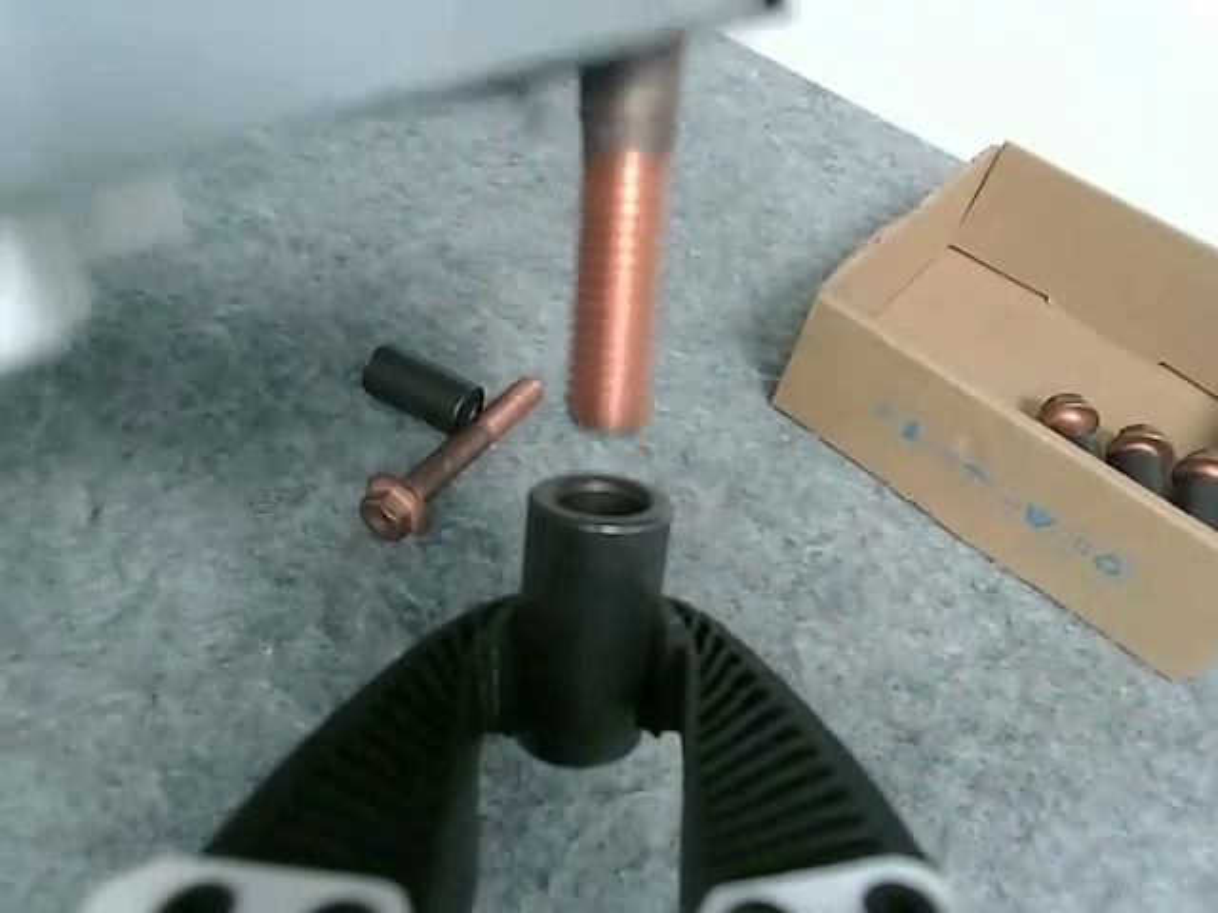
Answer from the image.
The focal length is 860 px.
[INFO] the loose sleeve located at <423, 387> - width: 1.8 cm
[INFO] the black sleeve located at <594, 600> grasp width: 1.6 cm
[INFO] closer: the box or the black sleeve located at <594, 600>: the black sleeve
